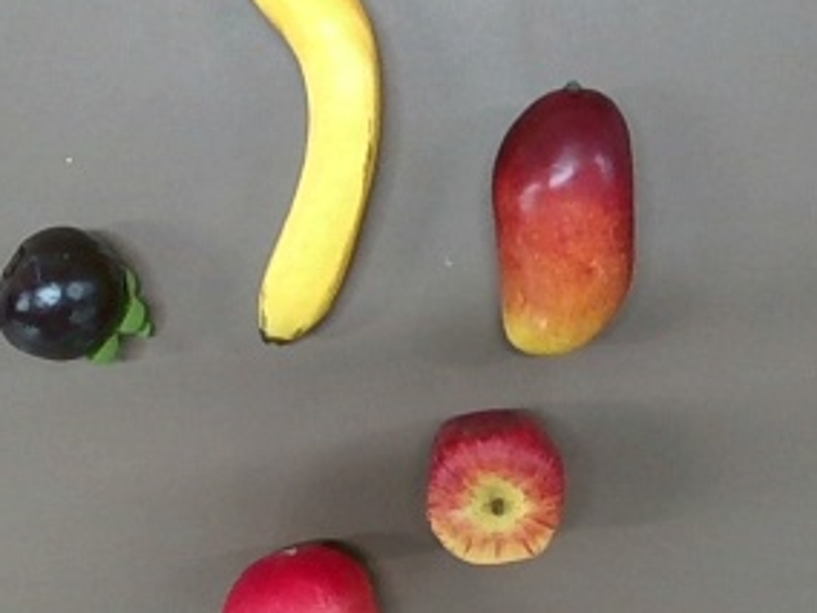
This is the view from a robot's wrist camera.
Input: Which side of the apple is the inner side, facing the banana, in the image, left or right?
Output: Left
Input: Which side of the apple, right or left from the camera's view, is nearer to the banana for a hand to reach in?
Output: Left
